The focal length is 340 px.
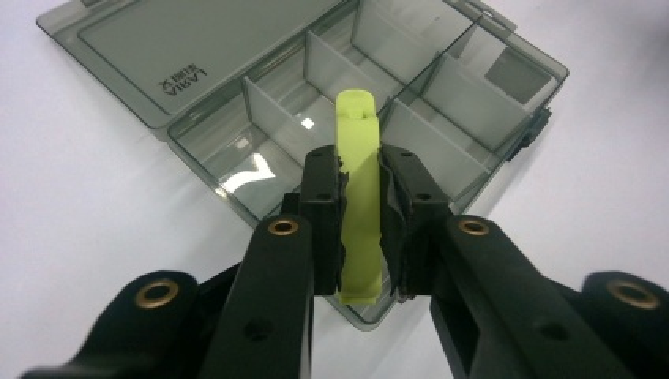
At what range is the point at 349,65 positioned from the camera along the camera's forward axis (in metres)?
0.190

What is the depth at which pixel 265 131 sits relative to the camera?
208 millimetres

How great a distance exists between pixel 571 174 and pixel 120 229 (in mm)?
280

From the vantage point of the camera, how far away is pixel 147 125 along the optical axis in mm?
174

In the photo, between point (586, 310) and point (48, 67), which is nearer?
point (586, 310)

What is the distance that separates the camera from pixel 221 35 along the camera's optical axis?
23.0 cm

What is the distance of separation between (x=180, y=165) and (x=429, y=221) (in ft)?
0.547

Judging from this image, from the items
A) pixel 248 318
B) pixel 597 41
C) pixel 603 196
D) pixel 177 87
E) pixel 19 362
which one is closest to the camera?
pixel 248 318

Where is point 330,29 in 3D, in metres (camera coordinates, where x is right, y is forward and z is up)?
(-0.003, 0.233, 0.109)

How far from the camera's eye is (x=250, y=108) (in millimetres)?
199

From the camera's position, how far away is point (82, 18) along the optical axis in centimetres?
22.6

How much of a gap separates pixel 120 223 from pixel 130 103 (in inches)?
2.67

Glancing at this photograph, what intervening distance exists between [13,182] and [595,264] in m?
0.336

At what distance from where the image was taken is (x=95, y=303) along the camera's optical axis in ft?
0.545

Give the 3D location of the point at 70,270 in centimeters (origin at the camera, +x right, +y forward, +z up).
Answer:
(-13.3, 17.0, -4.1)

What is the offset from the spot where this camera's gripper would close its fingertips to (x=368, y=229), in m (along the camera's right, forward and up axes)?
(0.000, -0.012, -0.010)

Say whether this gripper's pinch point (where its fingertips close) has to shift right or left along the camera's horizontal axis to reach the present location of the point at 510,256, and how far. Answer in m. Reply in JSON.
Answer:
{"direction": "right", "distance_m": 0.023}

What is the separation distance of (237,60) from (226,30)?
0.109ft

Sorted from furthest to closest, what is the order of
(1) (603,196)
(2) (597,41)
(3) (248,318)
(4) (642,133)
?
(2) (597,41), (4) (642,133), (1) (603,196), (3) (248,318)

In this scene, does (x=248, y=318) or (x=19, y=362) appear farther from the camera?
(x=19, y=362)

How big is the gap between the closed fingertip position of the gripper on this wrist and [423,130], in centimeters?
8.8

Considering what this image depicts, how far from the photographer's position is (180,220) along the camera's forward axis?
18.7 centimetres

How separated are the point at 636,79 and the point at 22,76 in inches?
17.33

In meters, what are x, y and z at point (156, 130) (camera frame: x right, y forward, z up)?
(-0.089, 0.171, 0.030)

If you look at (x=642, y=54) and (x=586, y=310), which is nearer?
(x=586, y=310)

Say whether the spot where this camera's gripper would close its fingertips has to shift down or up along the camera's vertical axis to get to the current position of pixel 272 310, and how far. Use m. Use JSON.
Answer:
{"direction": "down", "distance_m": 0.016}

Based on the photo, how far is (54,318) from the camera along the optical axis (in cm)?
16.2
